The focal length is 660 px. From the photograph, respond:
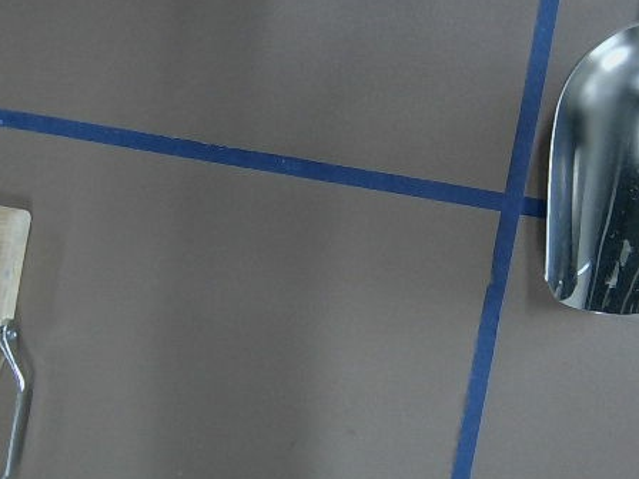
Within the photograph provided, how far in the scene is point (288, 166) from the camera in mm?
362

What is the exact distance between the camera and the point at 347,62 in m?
0.359

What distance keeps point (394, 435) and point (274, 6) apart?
0.244m

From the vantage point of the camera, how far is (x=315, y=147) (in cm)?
36.1

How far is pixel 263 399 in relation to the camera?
0.366m

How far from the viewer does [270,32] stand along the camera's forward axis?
14.22 inches

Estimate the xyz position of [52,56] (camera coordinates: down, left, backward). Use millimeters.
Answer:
(-103, 150, -369)

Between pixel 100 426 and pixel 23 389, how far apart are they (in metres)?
0.047

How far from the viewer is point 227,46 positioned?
1.191 ft

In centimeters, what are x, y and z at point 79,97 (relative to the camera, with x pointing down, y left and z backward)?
(-8.0, 13.5, -36.9)

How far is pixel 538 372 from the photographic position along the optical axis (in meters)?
0.356

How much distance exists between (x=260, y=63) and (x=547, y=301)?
0.203 meters

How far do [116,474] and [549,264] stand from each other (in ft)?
0.864

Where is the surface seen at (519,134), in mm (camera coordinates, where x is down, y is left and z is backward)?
(-56, -108, -354)

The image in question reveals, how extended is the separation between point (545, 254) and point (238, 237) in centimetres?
16.7

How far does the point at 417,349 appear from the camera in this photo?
0.360 metres

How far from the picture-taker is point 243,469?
36.7 cm

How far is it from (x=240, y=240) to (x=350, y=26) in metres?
0.132
